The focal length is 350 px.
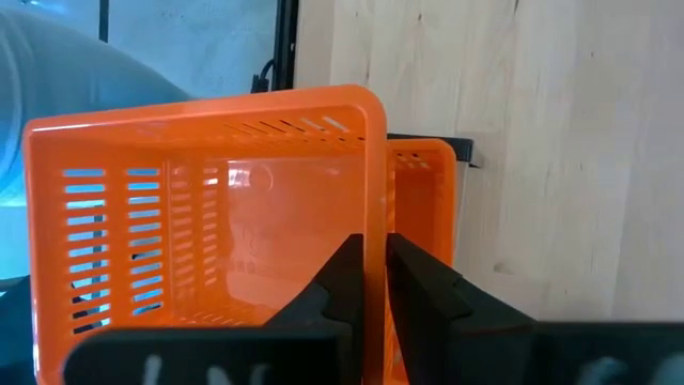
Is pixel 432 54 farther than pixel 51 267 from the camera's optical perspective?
Yes

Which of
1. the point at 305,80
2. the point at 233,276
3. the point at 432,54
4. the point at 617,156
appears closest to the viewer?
the point at 233,276

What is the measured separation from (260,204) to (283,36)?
265 mm

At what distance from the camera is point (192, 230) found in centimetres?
20.3

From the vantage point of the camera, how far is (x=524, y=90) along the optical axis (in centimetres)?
30.6

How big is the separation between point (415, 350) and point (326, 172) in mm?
113

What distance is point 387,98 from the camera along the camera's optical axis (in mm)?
356

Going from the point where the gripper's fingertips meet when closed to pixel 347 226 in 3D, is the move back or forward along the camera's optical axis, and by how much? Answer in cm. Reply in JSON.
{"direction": "forward", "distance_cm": 6.6}

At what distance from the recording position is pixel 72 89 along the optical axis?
20.84 inches

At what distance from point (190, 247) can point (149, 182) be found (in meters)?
0.043

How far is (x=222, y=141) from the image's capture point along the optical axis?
15.9 cm

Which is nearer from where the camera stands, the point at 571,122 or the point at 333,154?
the point at 333,154

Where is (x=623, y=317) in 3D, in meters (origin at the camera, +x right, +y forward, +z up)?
(0.230, 0.281, -0.101)

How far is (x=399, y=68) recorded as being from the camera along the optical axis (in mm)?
350

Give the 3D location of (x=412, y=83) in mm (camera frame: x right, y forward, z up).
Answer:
(70, 346, 108)

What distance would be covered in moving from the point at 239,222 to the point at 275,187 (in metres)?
0.031

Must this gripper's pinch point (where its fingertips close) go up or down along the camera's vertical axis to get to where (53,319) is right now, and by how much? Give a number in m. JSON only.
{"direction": "down", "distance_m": 0.037}

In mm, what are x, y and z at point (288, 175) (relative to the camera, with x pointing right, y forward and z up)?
(-29, 187, 9)

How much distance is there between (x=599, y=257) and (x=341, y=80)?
28.9 centimetres

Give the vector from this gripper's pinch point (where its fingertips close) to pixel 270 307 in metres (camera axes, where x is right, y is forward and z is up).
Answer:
(-0.050, 0.083, -0.045)

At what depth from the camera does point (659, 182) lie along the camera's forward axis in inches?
10.59

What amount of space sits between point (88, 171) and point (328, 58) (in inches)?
10.91

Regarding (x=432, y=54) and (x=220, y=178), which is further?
(x=432, y=54)

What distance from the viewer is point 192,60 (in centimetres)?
143.2

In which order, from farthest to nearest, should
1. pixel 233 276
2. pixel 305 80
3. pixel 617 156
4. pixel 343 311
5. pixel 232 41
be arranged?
1. pixel 232 41
2. pixel 305 80
3. pixel 617 156
4. pixel 233 276
5. pixel 343 311

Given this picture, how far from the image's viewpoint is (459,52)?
327mm

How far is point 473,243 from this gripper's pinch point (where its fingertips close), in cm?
24.7
